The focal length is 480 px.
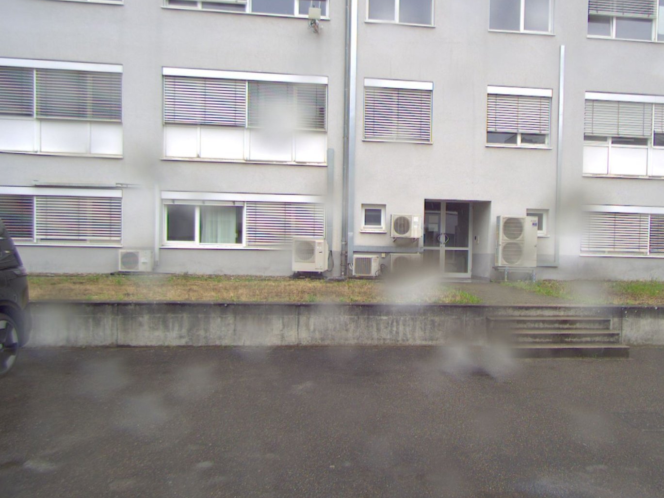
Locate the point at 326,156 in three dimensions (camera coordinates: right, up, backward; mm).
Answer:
(-120, 2358, -12894)

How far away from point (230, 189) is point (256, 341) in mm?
6343

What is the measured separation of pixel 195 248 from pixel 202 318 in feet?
19.0

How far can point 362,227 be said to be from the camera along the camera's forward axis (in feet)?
43.1

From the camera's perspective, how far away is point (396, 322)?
25.0 ft

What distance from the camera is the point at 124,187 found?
42.4ft

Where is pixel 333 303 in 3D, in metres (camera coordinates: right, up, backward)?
(0.03, -0.83, -7.56)

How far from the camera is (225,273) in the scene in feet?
40.0

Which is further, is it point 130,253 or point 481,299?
point 130,253

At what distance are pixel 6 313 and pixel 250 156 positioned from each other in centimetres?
784

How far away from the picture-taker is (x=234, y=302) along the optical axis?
7506 mm

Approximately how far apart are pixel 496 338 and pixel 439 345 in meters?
0.92

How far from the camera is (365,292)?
8.41 meters

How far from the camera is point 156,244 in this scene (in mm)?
12898

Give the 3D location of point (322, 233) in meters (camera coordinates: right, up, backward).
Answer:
(-0.24, 0.37, -12.68)

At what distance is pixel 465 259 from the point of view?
580 inches

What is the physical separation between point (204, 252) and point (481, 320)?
795 cm

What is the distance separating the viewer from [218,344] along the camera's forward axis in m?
7.48

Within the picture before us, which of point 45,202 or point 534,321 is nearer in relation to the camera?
point 534,321

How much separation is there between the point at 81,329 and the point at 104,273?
4.62 metres

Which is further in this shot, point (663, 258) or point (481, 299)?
point (663, 258)
